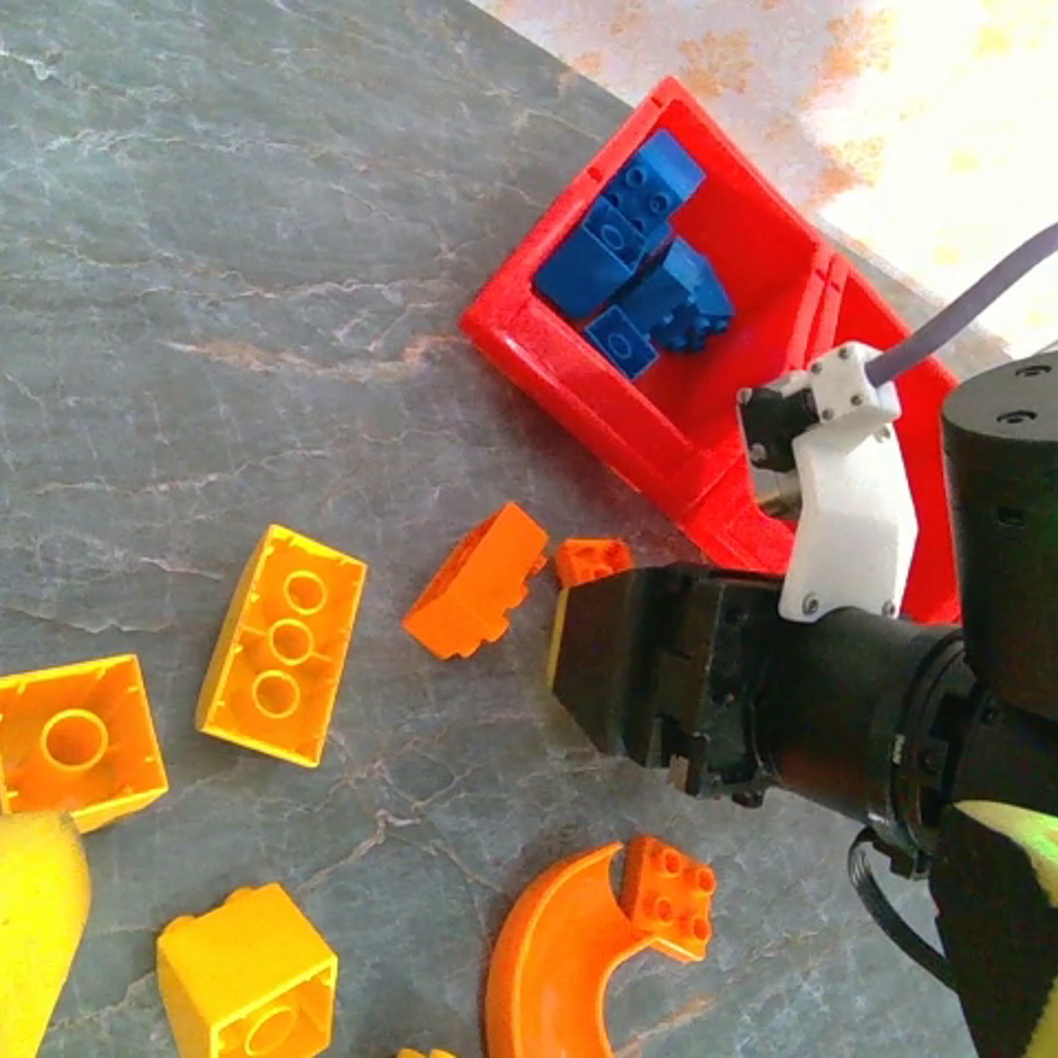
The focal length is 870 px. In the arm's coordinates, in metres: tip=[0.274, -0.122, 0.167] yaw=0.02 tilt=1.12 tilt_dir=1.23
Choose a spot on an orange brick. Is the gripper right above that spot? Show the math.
Orange brick: at (461, 611)
Going straight down, the gripper lands at: (120, 962)
Error right in the picture ≈ 0.074 m
Error up in the picture ≈ 0.102 m
Picture right, in the arm's axes = (cos(yaw), sin(yaw)) = (cos(0.02), sin(0.02)) = (1.000, 0.020)
Picture up, in the arm's axes = (-sin(yaw), cos(yaw)) = (-0.020, 1.000)
Move = error right × picture right + error up × picture up = 0.074 × (1.000, 0.020) + 0.102 × (-0.020, 1.000) = (0.072, 0.103) m
Goal = tip + move = (0.274, -0.122) + (0.072, 0.103) = (0.346, -0.019) m
Distance to move = √(0.072² + 0.103²) = 0.126 m
Lined up (within 0.02 m)? 0.126 ≥ 0.02, so no
